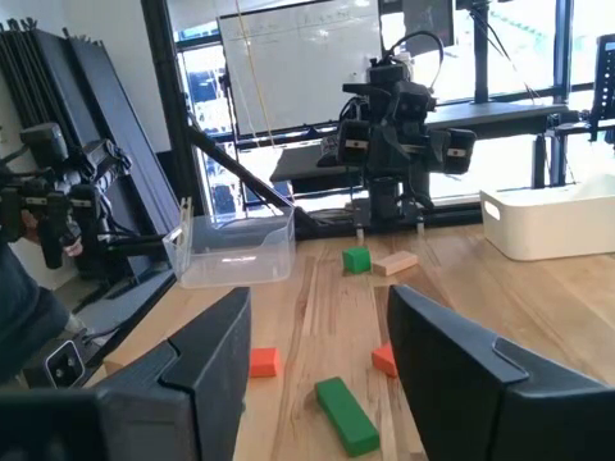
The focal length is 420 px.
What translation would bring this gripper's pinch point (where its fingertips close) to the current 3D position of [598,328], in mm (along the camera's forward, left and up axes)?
(319, -285, -79)

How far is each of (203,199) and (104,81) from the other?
2574 millimetres

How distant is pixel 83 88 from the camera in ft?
8.547

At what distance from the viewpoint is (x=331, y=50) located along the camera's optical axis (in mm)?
3084

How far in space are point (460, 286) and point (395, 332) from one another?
19.02 inches

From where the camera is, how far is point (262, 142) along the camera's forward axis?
3368mm

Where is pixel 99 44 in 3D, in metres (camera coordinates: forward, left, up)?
(2.903, 1.494, 1.337)

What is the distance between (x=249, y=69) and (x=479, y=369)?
3.366 m

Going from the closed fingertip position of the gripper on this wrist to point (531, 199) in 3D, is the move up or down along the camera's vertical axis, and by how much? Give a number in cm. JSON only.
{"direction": "up", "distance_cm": 6.6}

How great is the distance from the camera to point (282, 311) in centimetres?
53.7

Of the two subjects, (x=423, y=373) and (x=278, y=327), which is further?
(x=278, y=327)

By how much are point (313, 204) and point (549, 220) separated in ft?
1.794

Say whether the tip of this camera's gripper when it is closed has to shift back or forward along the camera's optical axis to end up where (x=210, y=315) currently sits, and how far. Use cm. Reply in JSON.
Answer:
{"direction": "back", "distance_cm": 2.3}

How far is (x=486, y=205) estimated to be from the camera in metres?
0.665

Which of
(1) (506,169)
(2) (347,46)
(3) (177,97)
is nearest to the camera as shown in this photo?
(3) (177,97)

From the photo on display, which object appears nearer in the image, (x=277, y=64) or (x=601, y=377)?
(x=601, y=377)

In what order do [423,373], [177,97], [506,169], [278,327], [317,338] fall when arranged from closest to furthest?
[423,373] < [317,338] < [278,327] < [177,97] < [506,169]

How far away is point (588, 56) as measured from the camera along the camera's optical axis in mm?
3421

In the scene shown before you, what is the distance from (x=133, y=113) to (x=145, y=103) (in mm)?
123

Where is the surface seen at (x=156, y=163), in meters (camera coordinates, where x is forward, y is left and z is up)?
(3.251, 1.195, 0.533)

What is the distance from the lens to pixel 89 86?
105.01 inches

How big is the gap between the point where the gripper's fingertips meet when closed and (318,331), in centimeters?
38.7

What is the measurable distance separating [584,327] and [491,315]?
0.282ft

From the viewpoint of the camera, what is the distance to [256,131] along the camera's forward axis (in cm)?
332.6

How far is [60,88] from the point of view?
2402 millimetres

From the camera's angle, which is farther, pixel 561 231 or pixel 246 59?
pixel 246 59

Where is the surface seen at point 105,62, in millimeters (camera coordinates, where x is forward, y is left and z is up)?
(2914, 1452, 1211)
